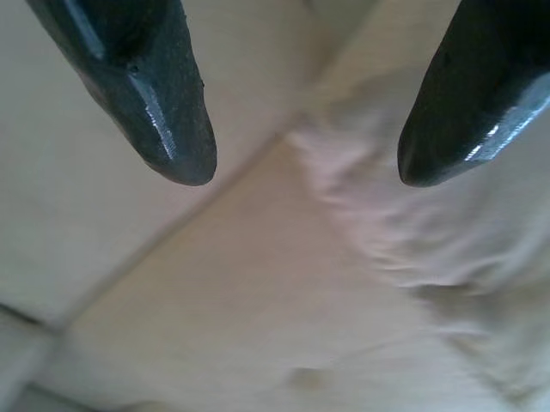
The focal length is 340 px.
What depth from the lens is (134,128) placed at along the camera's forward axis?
65 millimetres

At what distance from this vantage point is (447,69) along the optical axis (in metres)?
0.075

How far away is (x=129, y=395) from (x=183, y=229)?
672mm

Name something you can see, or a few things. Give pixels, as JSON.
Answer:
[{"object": "pillow", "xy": [412, 249]}]

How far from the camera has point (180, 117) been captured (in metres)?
0.070

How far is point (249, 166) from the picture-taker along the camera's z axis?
0.310 metres

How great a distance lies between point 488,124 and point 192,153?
6.3 centimetres

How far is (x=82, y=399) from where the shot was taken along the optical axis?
0.873 meters

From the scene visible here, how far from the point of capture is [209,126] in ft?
0.316

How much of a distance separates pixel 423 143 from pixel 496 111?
0.027m

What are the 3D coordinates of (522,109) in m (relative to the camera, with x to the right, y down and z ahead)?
(0.044, -0.018, 0.061)

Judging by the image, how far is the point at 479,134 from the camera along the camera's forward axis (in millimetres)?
69

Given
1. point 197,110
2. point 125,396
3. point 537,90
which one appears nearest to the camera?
point 537,90

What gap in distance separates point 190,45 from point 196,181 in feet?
0.116

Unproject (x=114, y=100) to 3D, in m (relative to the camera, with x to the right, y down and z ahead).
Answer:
(-0.027, -0.018, 0.059)

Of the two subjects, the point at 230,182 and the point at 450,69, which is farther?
the point at 230,182

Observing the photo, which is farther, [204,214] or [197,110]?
[204,214]

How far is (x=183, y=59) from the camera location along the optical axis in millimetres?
67
